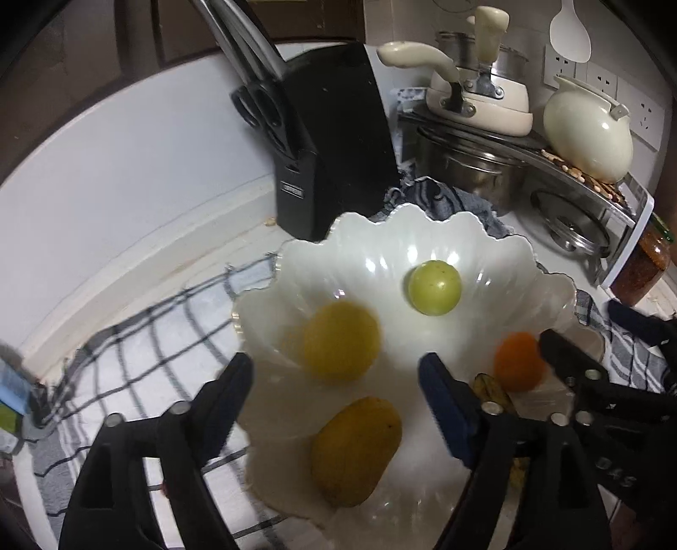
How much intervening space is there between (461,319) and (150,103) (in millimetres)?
399

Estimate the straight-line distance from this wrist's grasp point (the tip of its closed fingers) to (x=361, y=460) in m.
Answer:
0.062

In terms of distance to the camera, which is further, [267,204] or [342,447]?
[267,204]

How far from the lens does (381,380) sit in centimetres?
19.6

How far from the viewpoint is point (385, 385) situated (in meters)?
0.193

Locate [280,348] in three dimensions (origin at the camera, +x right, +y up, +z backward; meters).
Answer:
(-0.041, -0.046, -0.189)

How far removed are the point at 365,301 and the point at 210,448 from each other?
0.194 m

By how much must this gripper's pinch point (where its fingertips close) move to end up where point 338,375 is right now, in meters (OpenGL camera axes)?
(0.002, -0.025, -0.041)

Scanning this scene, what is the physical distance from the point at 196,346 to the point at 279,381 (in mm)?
116

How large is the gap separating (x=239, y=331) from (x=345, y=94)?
23.3 cm

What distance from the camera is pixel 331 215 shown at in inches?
11.21

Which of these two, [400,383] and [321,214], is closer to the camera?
[400,383]

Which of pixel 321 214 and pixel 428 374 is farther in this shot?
pixel 321 214

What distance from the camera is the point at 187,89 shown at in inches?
7.58

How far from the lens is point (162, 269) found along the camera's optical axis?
0.958ft

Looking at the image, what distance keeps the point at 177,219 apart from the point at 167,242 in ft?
0.107

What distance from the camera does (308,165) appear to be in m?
0.243

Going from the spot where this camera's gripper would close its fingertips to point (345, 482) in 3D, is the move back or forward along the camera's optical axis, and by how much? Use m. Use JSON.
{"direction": "back", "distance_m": 0.020}

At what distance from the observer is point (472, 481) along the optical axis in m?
0.045

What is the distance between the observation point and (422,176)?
14.83 inches

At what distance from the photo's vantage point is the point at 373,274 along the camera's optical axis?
246 millimetres

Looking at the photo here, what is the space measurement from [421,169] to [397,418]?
0.367m

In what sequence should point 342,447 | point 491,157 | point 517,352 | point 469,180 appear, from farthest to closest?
point 469,180 > point 491,157 > point 517,352 > point 342,447

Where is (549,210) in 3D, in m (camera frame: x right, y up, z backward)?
(0.323, 0.116, -0.280)

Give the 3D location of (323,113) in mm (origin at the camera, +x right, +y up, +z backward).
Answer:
(-11, 162, -203)

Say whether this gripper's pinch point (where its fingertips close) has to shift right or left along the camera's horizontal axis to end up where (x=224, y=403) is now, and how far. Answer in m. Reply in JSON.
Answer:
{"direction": "left", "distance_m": 0.038}

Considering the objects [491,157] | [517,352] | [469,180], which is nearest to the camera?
[517,352]
